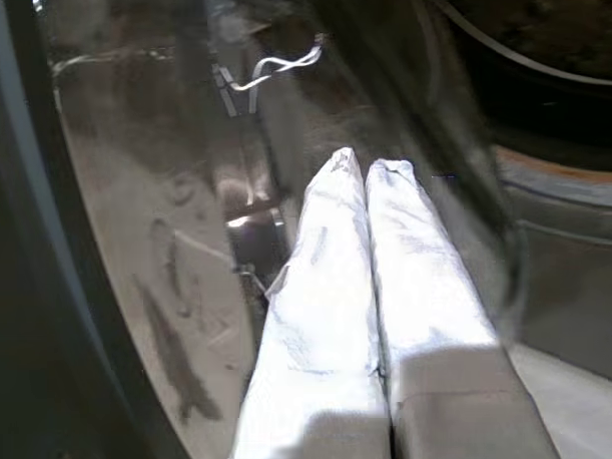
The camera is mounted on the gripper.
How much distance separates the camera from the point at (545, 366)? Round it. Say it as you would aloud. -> Eighty-three centimetres
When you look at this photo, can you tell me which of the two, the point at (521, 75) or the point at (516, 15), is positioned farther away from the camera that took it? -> The point at (516, 15)
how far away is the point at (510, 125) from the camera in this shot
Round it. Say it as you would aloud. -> Fifty-nine centimetres
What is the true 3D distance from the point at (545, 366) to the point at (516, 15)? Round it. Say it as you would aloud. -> Forty-four centimetres
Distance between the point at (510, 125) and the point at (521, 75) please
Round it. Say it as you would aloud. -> Seven centimetres
